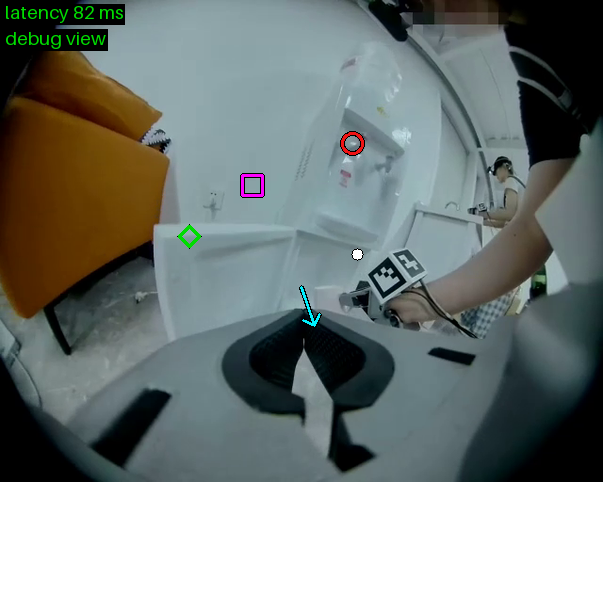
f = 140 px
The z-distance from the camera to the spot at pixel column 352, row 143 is 325 millimeters.
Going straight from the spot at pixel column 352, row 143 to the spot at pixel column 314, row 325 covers 415 millimeters.
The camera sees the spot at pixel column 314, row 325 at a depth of 89 millimeters.
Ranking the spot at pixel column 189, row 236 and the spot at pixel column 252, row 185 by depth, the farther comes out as the spot at pixel column 252, row 185.
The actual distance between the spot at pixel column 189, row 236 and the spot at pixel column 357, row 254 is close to 460 millimeters.
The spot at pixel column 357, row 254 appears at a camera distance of 463 millimeters.
